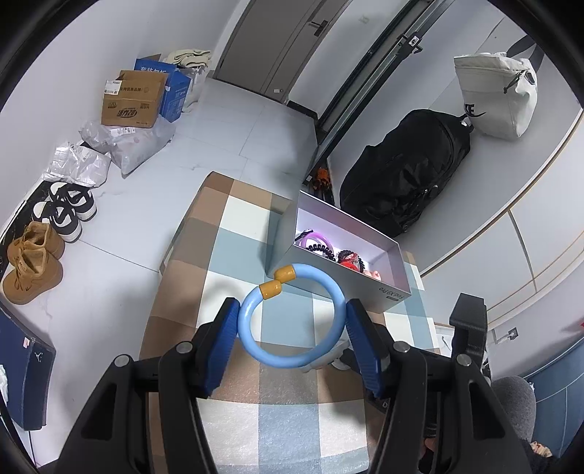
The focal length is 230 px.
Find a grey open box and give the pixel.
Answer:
(347, 288)

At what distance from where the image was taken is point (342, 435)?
0.172 metres

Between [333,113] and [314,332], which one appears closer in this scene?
[314,332]

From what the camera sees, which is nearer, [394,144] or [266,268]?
[266,268]

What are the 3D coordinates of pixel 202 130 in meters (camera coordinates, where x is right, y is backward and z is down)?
(-0.521, -1.108, -0.691)

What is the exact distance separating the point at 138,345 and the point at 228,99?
74.47 inches

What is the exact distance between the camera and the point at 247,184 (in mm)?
332

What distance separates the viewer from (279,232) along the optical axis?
0.913ft

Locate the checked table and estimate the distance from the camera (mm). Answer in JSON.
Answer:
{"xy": [233, 233], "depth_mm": 266}

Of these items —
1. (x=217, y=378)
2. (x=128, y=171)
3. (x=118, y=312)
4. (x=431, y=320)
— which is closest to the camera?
(x=217, y=378)

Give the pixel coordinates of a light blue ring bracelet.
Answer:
(251, 339)

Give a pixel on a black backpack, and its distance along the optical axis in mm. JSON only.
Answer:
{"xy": [402, 179], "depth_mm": 499}

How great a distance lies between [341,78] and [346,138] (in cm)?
124.3

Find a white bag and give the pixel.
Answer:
(500, 95)

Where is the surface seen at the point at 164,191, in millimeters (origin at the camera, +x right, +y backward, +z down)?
(-493, -758, -221)

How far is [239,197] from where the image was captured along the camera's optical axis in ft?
1.011

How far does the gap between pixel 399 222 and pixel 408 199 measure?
0.069 meters

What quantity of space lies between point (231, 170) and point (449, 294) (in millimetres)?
1080

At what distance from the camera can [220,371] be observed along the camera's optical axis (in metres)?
0.074

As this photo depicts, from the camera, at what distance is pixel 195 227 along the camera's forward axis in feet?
0.795

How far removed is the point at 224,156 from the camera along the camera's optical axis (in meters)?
1.058

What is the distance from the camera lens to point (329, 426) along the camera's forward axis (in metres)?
0.175
